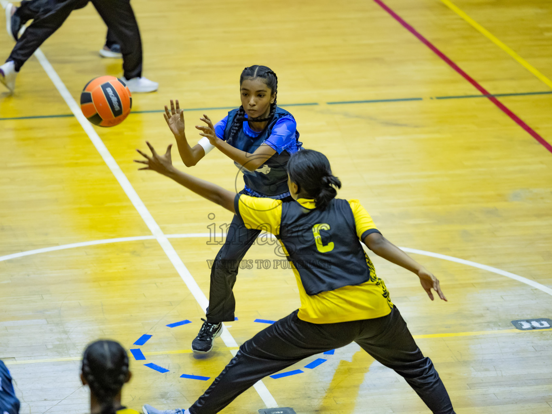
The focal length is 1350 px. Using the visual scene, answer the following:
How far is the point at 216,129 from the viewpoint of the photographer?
8209 millimetres

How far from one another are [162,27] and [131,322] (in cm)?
1113

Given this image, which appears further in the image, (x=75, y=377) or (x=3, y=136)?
(x=3, y=136)

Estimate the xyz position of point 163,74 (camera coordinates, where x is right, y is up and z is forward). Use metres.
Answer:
(-1.43, 1.69, 17.20)

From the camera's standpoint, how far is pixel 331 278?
6341 millimetres

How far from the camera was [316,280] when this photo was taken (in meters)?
6.38

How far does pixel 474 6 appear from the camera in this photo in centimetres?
2205

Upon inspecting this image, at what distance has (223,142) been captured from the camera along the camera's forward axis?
7432 millimetres

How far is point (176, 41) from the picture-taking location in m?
19.1

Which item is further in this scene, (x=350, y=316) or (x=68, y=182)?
(x=68, y=182)

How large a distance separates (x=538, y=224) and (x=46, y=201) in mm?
4431

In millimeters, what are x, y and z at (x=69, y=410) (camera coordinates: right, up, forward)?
(-1182, -1167, 7701)

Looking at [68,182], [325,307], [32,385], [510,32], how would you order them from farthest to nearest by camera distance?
1. [510,32]
2. [68,182]
3. [32,385]
4. [325,307]

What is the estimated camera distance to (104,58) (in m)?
18.0

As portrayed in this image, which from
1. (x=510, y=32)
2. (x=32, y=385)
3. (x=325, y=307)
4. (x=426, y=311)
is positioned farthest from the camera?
(x=510, y=32)

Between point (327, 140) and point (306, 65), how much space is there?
356 centimetres

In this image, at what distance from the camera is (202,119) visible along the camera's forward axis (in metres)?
7.23

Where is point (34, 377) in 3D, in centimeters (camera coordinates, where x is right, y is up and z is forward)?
(-148, -104, 821)

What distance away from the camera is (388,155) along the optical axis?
14022 millimetres

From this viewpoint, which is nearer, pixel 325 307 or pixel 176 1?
pixel 325 307

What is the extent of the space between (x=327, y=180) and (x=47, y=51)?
12584mm

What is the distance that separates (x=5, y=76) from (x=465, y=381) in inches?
339

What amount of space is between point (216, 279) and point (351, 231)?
2.17m
